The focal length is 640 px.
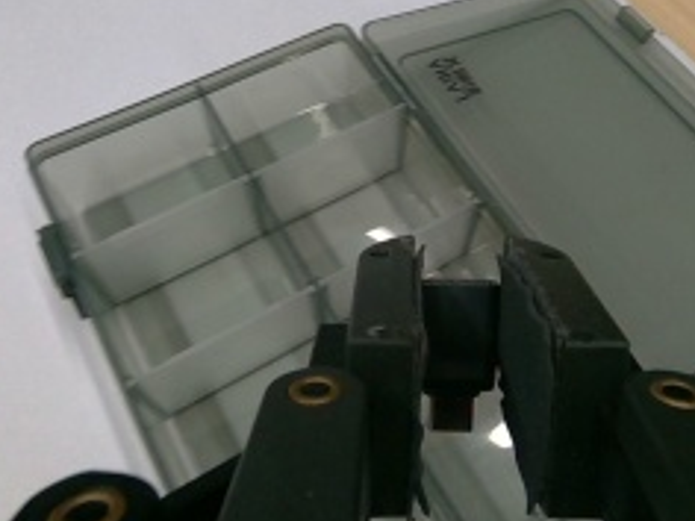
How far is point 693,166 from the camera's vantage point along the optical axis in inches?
10.42

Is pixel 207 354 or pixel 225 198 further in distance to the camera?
pixel 225 198

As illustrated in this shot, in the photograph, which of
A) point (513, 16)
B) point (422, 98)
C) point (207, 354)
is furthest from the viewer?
point (513, 16)

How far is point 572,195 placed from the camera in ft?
0.86

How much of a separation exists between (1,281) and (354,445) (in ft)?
0.77

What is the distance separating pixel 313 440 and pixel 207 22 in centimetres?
29.2

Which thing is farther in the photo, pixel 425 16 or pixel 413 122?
pixel 425 16

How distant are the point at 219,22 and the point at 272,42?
0.098 ft

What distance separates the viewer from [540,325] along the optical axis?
7.5cm

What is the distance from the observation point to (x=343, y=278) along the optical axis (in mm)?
209

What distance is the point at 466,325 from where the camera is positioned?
94 mm

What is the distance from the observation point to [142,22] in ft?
1.03

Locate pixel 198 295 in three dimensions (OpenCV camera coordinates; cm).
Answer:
(-5.6, 1.3, 24.9)

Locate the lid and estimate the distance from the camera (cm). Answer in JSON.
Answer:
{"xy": [637, 169], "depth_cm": 26.6}

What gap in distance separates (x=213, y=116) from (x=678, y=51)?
0.22 meters

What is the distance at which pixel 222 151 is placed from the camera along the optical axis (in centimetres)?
27.5

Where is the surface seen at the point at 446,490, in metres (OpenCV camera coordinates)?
(0.033, 0.077, 0.215)

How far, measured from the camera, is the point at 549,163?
268 millimetres
